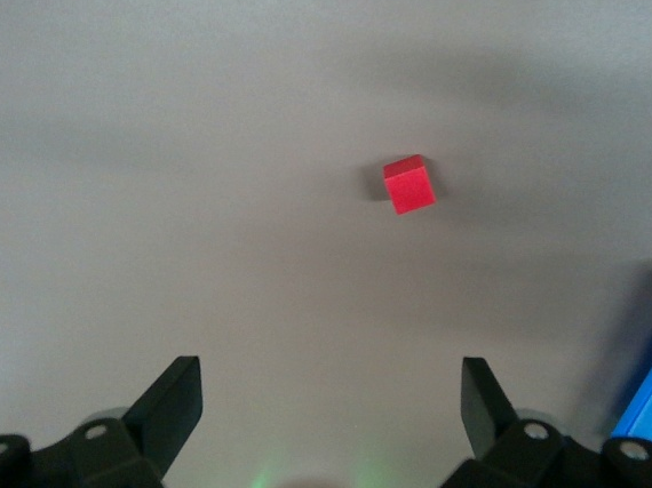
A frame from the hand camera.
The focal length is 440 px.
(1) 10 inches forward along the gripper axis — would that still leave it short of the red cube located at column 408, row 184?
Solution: No.
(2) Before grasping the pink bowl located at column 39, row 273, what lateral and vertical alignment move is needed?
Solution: This photo doesn't show any pink bowl.
